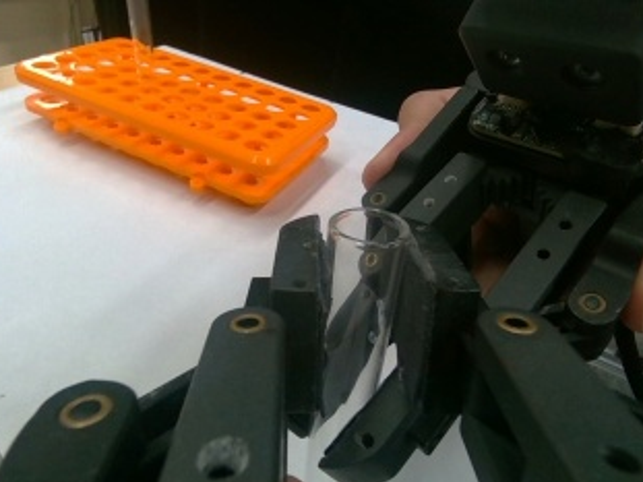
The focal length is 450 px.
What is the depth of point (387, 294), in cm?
8.9
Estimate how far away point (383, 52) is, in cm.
102.7
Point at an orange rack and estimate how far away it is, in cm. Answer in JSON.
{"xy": [218, 127], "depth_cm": 32.6}
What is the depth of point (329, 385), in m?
0.091
